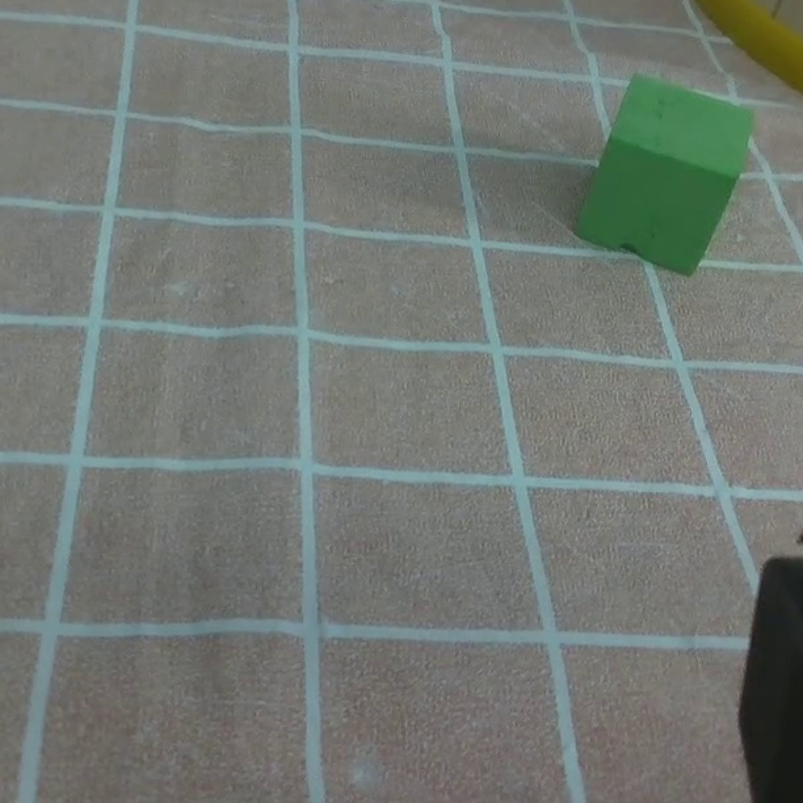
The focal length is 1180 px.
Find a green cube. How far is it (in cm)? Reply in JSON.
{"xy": [675, 158], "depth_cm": 30.1}
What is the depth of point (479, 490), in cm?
25.7
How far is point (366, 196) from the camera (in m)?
0.32
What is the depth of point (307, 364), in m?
0.27
